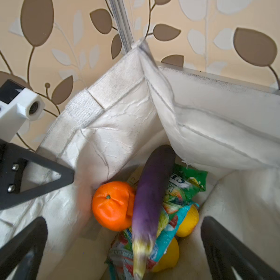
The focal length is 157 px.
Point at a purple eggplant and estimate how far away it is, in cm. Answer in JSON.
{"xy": [152, 194], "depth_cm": 20.1}
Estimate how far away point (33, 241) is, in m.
0.076
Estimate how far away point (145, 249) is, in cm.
16.1
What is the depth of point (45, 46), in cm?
46.7
